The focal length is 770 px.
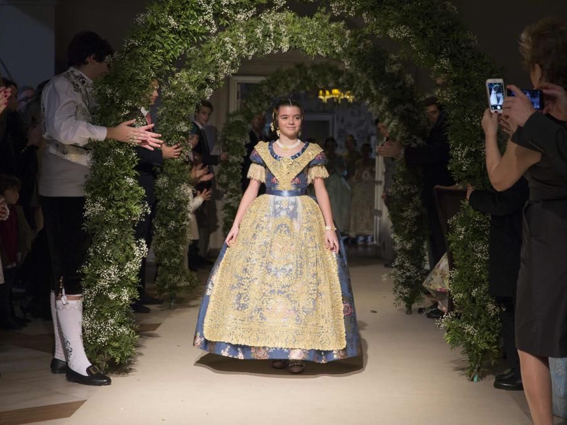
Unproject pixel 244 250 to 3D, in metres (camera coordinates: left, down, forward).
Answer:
(0.22, 0.22, 4.38)

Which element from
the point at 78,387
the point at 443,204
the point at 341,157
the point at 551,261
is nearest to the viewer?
the point at 551,261

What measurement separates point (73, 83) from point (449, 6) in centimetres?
204

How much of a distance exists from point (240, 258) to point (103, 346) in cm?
89

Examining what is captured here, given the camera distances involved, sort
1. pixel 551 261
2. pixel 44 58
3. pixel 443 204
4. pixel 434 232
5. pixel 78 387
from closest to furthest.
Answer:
pixel 551 261, pixel 78 387, pixel 443 204, pixel 434 232, pixel 44 58

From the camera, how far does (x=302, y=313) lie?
4218 mm

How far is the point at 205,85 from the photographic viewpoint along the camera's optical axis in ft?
19.5

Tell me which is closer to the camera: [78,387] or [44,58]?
[78,387]

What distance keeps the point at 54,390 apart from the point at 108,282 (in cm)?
61

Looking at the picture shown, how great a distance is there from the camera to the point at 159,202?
633 cm

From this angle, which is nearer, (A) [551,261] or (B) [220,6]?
(A) [551,261]

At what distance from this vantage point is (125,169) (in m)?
4.16

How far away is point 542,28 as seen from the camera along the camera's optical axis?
2759 millimetres

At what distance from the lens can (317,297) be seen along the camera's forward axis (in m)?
4.26

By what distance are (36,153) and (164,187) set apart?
1207 millimetres

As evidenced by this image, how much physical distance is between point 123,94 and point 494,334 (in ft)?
7.75

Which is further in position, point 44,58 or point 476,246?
point 44,58

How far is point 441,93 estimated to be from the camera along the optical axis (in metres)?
4.23

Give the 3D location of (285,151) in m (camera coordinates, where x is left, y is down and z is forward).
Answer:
(-0.01, -0.36, 4.60)

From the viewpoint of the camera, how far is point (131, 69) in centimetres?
416

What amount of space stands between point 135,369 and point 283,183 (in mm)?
1362

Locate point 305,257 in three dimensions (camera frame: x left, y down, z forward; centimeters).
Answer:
(-12, 25, 432)

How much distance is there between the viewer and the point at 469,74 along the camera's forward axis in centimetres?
408
